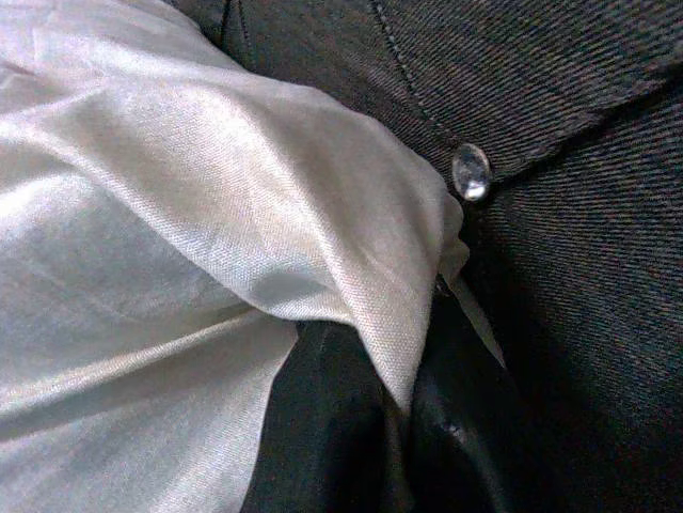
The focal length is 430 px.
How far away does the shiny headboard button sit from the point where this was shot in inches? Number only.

3.8

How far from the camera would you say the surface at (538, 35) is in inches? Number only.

2.8

